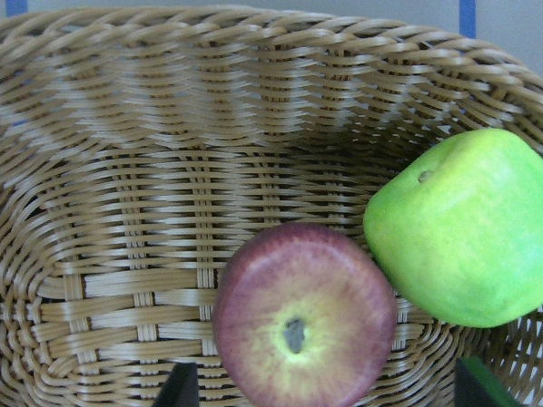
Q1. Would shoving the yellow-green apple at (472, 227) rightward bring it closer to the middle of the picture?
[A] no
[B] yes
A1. A

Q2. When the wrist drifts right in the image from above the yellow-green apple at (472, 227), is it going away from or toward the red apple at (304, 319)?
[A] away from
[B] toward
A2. A

